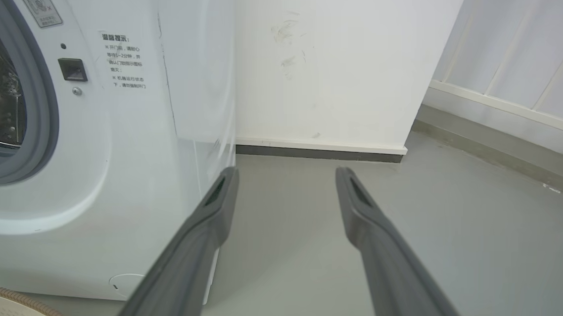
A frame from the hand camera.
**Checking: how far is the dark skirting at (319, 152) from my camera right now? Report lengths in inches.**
39.3 in

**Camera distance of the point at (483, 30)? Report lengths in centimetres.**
112.4 cm

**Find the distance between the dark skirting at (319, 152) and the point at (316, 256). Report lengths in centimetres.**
46.2 cm

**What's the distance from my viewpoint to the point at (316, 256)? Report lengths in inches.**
25.0 in

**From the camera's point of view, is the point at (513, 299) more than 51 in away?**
No

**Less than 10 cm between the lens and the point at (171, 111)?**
No

